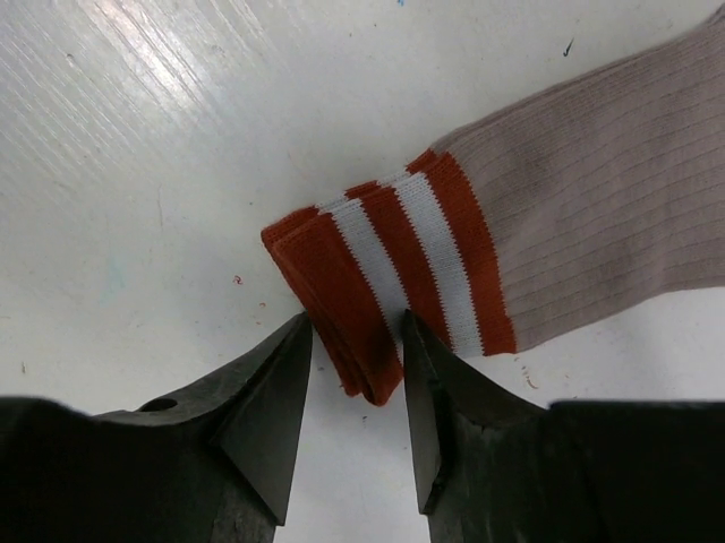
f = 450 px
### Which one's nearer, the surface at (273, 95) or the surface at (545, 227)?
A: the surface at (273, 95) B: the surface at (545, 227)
A

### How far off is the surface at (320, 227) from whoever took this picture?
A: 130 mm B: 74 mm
A

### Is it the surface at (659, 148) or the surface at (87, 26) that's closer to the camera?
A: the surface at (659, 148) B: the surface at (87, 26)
B

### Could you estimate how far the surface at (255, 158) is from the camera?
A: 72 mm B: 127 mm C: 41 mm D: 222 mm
B

